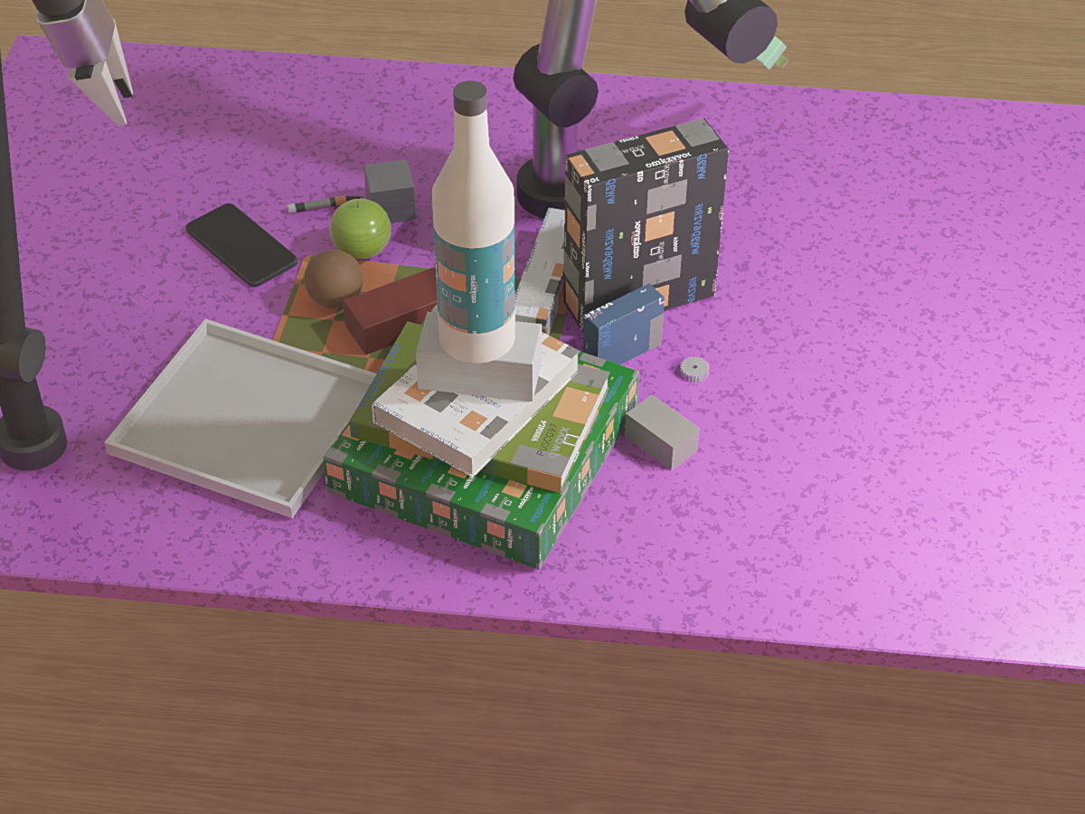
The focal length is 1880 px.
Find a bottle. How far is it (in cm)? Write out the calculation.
Position in the image: (474, 239)
Edges: (433, 223), (514, 220)
Size in the image = sqrt((514 - 433)**2 + (223 - 220)**2) = 81 px
Physical size ~ 7.5 cm
Depth = focal length * physical size / size in the image = 1880 * 7.5 / 81 = 174.1 cm
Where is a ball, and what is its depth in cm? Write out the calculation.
Position in the image: (333, 278)
Edges: (310, 297), (355, 259)
Size in the image = sqrt((355 - 310)**2 + (297 - 259)**2) = 59 px
Physical size ~ 6.6 cm
Depth = focal length * physical size / size in the image = 1880 * 6.6 / 59 = 210.3 cm
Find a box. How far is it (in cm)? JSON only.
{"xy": [390, 309], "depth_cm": 208.1}
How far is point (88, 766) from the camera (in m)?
2.626
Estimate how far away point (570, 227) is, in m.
2.051
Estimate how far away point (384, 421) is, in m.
1.894
